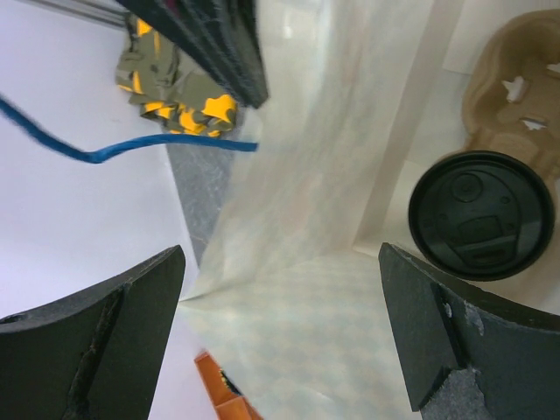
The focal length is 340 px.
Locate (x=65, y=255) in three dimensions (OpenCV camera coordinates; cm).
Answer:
(-33.7, 6.7, 51.9)

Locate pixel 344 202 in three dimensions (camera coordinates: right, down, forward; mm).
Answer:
(51, -8, 299)

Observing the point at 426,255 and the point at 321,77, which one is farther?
the point at 426,255

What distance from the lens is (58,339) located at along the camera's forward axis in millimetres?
67

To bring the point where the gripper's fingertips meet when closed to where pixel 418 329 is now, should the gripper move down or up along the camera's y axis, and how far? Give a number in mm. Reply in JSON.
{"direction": "down", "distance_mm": 18}

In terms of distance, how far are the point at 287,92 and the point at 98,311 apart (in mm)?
133

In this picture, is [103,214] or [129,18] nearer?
[103,214]

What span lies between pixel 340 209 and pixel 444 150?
0.140 m

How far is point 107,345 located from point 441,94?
36.4cm

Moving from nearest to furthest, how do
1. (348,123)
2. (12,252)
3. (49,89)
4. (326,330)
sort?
1. (326,330)
2. (348,123)
3. (12,252)
4. (49,89)

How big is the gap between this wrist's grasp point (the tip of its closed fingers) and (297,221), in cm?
10.4

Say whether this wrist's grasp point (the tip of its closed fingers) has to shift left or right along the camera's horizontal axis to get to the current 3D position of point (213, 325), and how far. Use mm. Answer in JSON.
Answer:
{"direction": "left", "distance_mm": 40}

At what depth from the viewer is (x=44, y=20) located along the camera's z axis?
589 mm

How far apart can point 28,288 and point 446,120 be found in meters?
0.577

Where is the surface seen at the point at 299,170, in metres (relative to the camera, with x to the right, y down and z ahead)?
(0.009, -0.026, 0.220)

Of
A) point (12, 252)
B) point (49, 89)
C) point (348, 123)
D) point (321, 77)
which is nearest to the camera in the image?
point (321, 77)

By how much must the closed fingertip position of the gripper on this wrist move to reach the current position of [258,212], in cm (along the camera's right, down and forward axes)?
(-1.4, -1.8, 5.1)

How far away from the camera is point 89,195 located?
569mm

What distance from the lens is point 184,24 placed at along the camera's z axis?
0.354 ft

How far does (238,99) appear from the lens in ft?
0.467

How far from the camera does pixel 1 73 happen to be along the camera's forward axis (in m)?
0.524

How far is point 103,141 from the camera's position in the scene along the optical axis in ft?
2.001

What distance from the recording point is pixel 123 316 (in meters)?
0.094

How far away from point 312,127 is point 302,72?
0.126ft

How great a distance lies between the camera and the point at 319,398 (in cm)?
16.6

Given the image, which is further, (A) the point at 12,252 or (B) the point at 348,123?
(A) the point at 12,252

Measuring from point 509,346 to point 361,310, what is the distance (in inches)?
7.11
